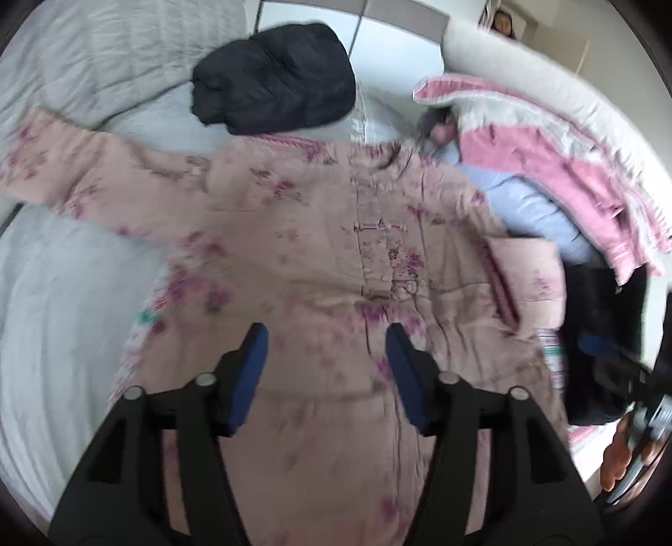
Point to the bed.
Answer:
[51, 303]

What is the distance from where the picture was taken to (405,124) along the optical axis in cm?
78.9

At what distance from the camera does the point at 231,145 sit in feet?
1.138

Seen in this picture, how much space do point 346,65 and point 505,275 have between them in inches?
21.89

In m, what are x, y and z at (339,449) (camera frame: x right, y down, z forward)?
(0.010, 0.144, 0.172)

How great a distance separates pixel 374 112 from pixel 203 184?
0.728m

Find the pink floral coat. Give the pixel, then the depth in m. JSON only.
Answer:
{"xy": [319, 252], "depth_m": 0.299}

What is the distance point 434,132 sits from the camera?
0.484m

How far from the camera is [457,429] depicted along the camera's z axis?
0.054m

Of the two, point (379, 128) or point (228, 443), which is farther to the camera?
point (379, 128)

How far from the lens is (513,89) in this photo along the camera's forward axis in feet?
0.972

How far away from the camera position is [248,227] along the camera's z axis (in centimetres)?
29.5

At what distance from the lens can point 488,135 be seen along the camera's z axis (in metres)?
0.364

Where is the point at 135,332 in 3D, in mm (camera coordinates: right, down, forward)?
(-194, 62, 204)

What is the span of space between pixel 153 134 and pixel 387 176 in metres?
0.495

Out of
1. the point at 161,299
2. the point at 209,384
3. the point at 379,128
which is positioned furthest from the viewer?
the point at 379,128

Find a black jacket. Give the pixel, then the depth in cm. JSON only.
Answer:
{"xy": [273, 80], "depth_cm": 42.1}

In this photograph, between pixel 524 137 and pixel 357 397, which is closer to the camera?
pixel 357 397

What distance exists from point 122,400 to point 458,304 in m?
0.321

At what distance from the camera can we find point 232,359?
0.087 meters
